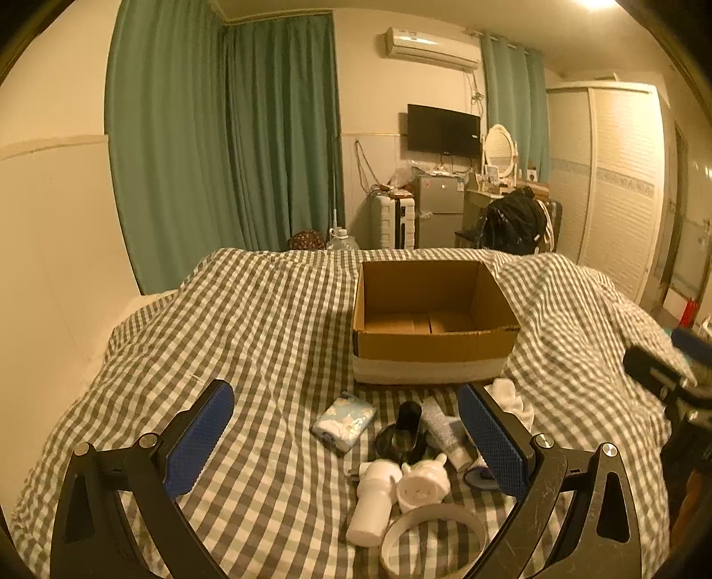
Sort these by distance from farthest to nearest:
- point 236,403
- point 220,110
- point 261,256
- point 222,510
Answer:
1. point 220,110
2. point 261,256
3. point 236,403
4. point 222,510

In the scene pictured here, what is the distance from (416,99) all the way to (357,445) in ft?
8.21

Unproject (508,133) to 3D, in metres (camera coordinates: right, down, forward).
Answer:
(1.539, -1.623, 1.872)

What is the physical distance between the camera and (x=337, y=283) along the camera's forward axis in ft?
1.75

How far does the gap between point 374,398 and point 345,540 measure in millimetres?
206

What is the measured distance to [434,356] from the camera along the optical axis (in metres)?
0.31

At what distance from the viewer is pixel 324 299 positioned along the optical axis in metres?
0.50

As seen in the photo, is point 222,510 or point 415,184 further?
point 415,184

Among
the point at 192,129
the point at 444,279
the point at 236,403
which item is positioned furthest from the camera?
the point at 192,129

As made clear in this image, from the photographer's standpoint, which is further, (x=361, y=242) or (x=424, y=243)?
(x=361, y=242)

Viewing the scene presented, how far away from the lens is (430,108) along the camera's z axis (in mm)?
1785

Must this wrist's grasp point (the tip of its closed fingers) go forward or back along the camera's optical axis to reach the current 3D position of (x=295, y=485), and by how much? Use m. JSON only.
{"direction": "forward", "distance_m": 0.065}

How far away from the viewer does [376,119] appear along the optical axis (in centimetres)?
188.4

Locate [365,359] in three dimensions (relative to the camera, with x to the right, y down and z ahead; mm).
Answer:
(24, 66, 328)

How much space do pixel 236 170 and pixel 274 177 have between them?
333 millimetres

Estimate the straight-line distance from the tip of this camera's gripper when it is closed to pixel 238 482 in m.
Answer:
0.15

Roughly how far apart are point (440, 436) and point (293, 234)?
2.33 m

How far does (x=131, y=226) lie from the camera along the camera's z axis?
691 mm

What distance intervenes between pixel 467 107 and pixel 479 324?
2.47 meters

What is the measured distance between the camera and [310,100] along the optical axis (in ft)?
5.87

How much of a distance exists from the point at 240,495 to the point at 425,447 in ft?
0.68

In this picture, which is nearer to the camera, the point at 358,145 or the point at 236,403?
the point at 236,403

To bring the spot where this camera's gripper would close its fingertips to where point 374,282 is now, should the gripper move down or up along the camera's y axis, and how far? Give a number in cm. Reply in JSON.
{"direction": "up", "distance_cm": 7.4}

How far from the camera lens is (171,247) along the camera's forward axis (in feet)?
3.35

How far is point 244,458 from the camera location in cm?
20.6

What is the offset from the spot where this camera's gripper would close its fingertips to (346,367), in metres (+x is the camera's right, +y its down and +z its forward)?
(0.002, 0.057, 0.270)

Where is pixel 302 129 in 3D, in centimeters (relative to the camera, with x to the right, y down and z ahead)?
(-36.1, -148.1, 194.4)
